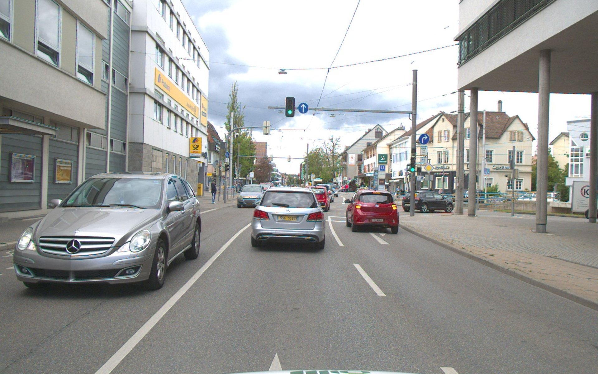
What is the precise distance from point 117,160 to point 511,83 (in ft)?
71.3

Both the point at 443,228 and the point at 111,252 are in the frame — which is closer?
the point at 111,252

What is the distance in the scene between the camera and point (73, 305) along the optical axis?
6320 millimetres

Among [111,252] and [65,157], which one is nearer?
[111,252]

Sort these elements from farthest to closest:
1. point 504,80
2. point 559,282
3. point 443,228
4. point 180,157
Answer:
point 180,157
point 504,80
point 443,228
point 559,282

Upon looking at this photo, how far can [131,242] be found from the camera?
23.3 ft

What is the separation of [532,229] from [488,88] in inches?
394

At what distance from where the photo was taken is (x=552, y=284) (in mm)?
8416

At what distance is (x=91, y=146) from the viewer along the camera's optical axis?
24.4m

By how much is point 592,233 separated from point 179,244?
17816mm

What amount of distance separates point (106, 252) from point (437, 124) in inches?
3007

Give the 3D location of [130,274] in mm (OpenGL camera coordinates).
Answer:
(-2398, -1189, -6962)

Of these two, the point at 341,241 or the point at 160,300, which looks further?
the point at 341,241

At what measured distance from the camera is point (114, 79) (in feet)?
98.1

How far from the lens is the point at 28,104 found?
16445 millimetres

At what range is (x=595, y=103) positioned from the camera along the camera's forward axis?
27.7 meters

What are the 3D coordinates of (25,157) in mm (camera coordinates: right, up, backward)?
(-9945, 905, -17971)

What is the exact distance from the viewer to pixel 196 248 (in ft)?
33.9

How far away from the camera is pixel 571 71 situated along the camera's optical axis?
23345 millimetres

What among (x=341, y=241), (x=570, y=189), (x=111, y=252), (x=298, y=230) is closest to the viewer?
(x=111, y=252)

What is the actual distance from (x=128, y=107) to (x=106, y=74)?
356 centimetres

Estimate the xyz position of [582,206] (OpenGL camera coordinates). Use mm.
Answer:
(18879, -1457, -34073)

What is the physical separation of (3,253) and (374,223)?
11.2 m
